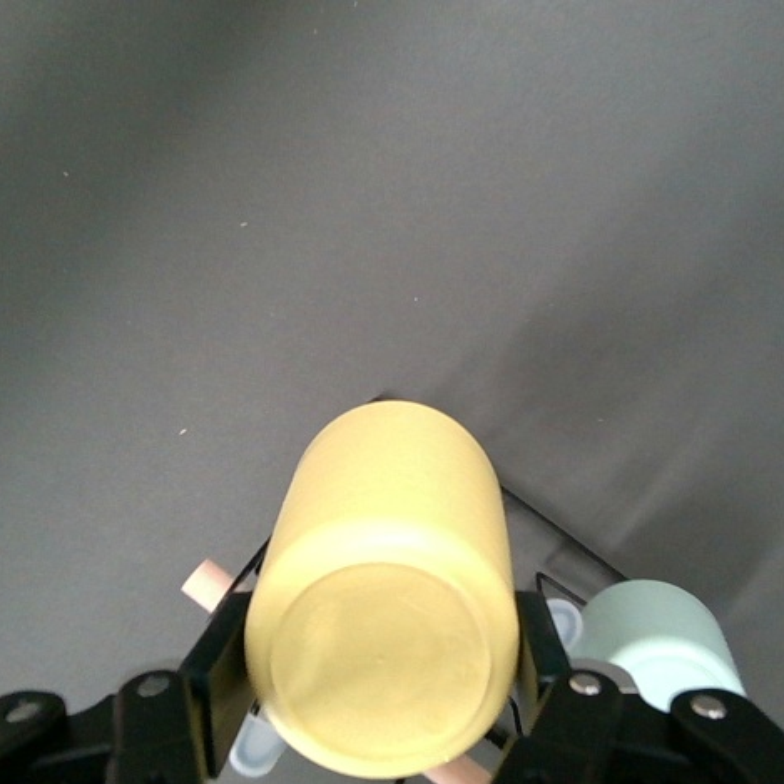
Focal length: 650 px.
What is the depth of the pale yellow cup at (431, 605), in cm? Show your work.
Physical size ≈ 5.4 cm
Endpoints: (268, 551), (519, 635)
Size in the image = √((519 − 268)² + (635 − 551)²) = 265 px
Depth = focal length × physical size ÷ size in the image = 650 × 5.4 ÷ 265 = 13.2 cm
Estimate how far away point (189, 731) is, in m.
0.10
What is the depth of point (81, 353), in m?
0.39
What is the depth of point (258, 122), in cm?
37.3
